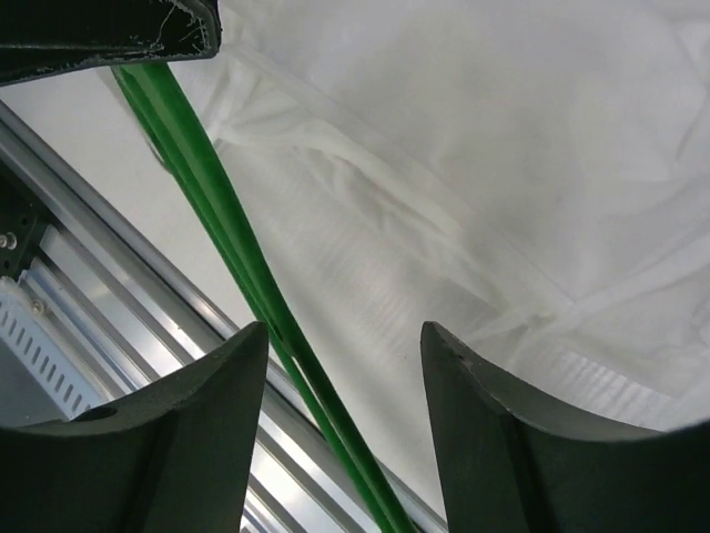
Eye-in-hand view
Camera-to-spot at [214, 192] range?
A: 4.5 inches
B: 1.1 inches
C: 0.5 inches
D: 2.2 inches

A

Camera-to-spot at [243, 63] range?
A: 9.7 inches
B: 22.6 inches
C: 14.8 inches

A

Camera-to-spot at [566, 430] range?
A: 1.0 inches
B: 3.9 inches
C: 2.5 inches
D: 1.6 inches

C

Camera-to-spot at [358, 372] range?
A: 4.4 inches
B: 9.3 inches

B

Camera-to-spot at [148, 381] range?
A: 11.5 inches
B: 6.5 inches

A

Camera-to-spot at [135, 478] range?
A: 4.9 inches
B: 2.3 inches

B

